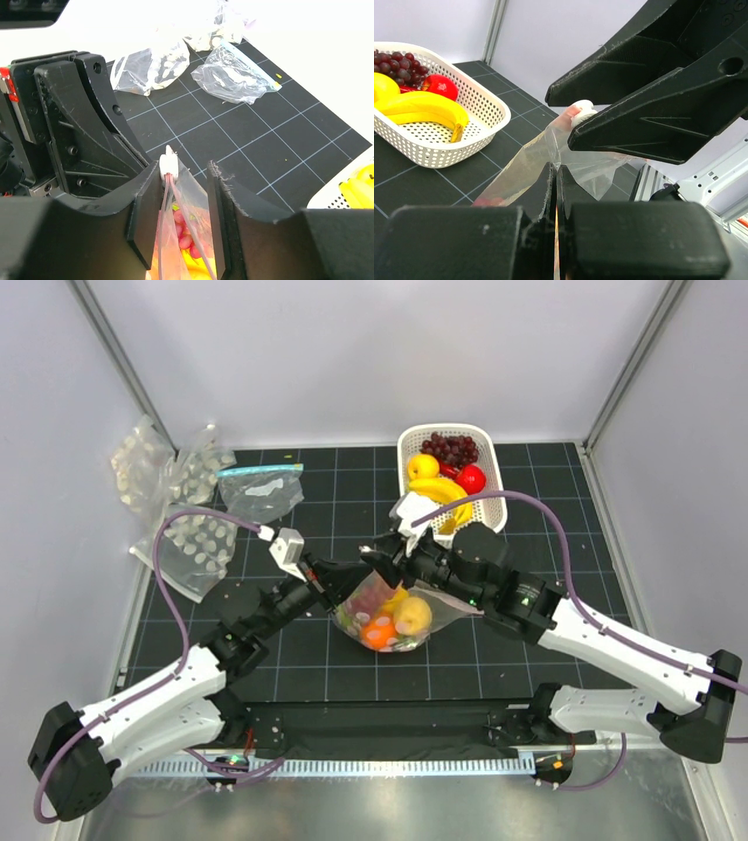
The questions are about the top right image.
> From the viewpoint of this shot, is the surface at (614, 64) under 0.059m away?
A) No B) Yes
A) No
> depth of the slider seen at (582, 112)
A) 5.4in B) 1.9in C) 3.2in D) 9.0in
A) 5.4in
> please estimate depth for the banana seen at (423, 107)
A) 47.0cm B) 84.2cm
A) 47.0cm
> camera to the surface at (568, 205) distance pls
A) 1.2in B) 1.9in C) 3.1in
C) 3.1in
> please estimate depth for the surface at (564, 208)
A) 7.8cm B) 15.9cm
A) 7.8cm
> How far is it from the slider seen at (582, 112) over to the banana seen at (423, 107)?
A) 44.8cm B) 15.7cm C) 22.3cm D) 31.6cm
A) 44.8cm
